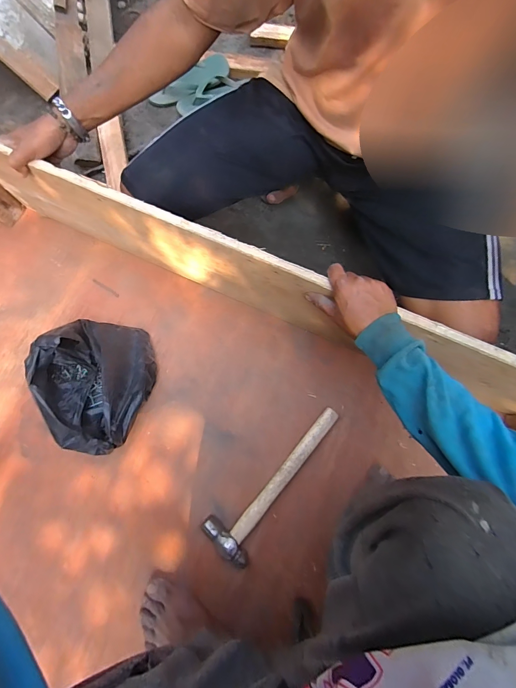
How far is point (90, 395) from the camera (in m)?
0.579
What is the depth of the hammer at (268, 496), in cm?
63.7
